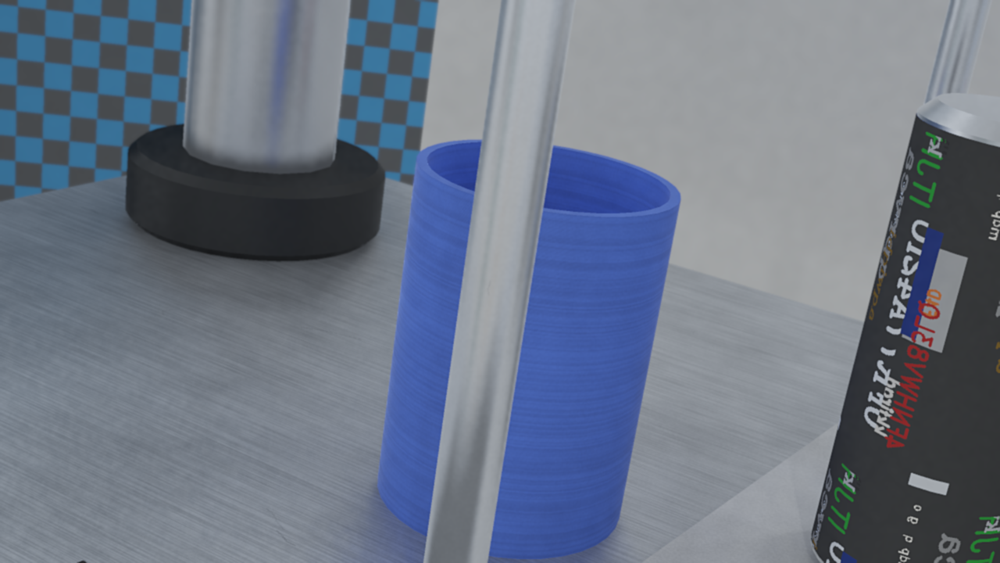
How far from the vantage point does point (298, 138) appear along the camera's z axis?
597 mm

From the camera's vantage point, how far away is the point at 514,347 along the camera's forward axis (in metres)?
0.252

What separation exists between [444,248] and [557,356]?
43 mm

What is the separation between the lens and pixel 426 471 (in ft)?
1.242

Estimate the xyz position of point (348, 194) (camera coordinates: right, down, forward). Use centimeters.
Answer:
(-7.0, -4.0, 59.5)

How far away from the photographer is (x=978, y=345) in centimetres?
31.9

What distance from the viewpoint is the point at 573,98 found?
0.882m

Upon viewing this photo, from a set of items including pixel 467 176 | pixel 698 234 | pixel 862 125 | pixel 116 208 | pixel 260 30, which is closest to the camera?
pixel 467 176

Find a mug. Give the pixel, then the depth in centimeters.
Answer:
(561,348), 35.8 centimeters

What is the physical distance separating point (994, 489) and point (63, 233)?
0.417m

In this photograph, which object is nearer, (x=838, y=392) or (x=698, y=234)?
(x=838, y=392)

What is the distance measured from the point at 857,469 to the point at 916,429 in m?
0.022

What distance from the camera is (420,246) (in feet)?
1.208

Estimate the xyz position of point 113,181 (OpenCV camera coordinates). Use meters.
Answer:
(-0.199, -0.051, 0.668)

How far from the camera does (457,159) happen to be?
40.3 cm

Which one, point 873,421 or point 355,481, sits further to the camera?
point 355,481

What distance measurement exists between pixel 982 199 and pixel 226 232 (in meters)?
0.357

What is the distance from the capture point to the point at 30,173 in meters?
2.479
